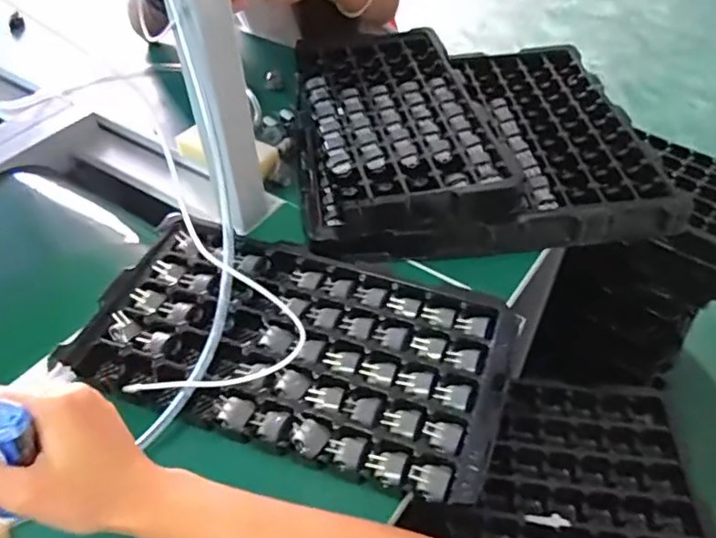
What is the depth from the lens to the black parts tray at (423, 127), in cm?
69.5
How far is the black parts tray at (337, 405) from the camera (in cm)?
50.8
